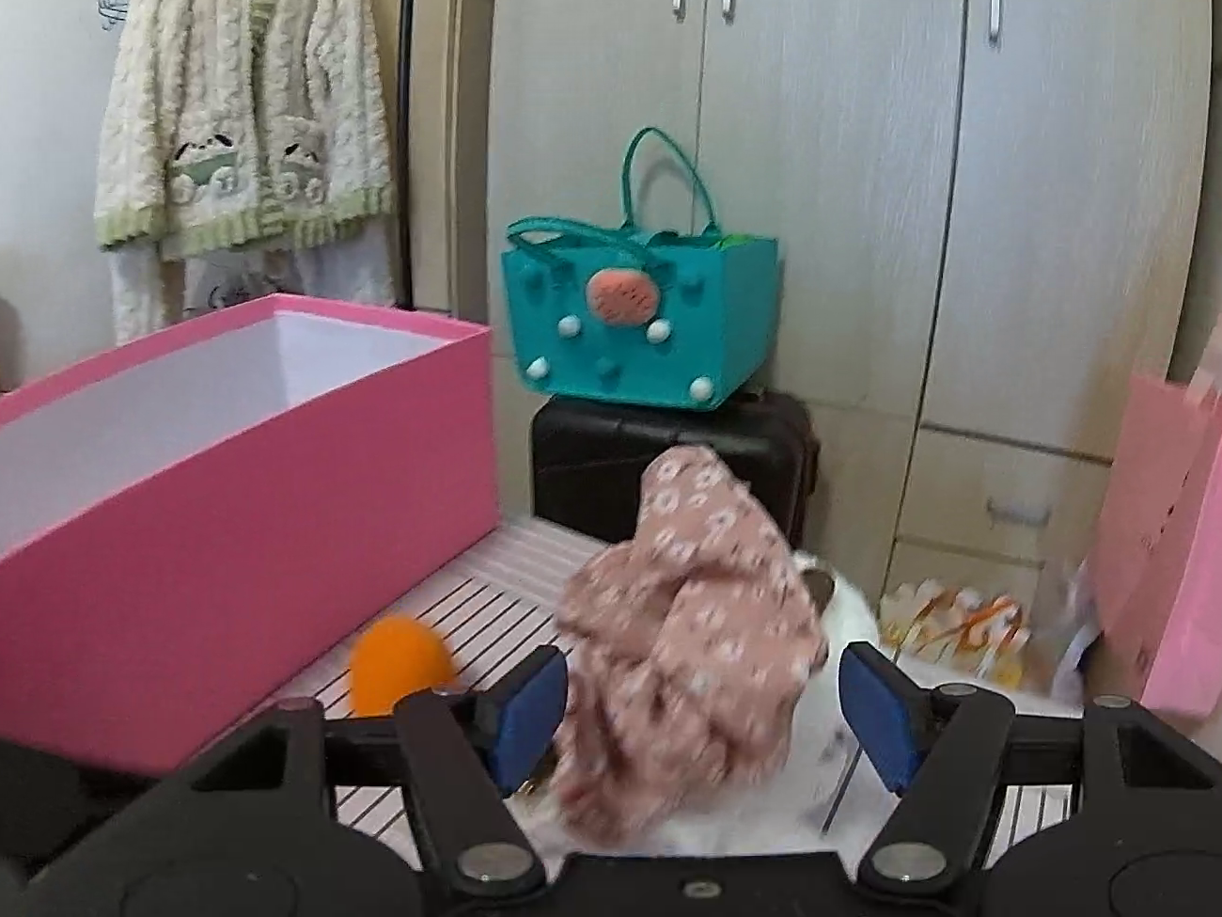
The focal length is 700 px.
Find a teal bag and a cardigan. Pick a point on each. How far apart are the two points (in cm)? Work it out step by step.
Teal bag: pixel (623, 316), depth: about 79.7 cm
Cardigan: pixel (247, 112), depth: about 83.0 cm
Offset across the image: about 76.9 cm
Depth offset = 83.0 - 79.7 = 3.3 cm
Total distance = sqrt(offset across the image^2 + depth offset^2) = sqrt(76.9^2 + 3.3^2) = 77.0 cm
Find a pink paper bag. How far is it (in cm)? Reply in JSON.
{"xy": [1145, 592], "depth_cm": 56.3}
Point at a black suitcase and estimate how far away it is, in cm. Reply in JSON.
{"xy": [592, 451], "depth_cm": 87.8}
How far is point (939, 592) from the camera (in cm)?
106.1
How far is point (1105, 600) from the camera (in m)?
0.68
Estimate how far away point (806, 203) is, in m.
0.88
